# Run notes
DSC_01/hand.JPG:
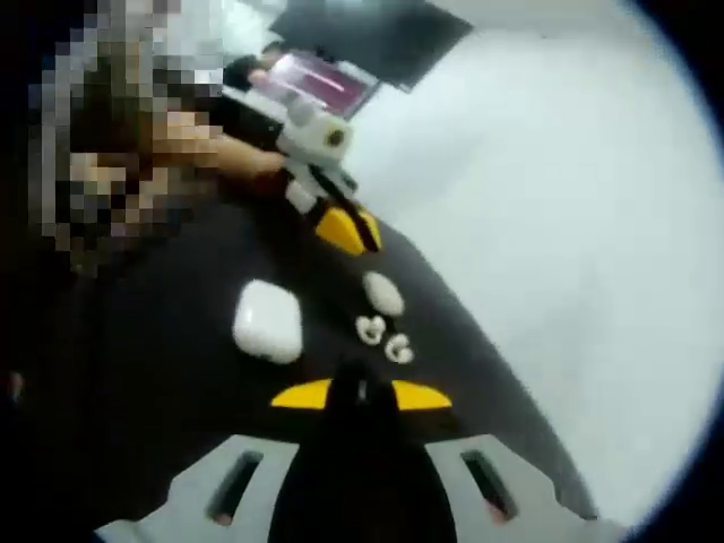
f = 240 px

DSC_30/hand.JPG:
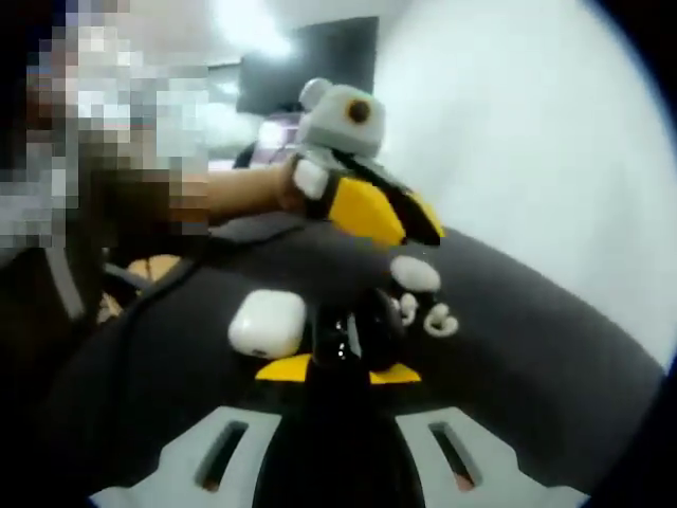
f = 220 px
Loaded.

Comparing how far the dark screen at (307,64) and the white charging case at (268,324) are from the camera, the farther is the dark screen.
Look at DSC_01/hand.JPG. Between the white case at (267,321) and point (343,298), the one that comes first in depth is the white case at (267,321).
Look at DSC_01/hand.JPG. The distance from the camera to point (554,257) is 18 inches.
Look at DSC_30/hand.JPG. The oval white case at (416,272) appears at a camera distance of 9 inches.
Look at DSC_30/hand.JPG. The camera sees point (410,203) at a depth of 5 inches.
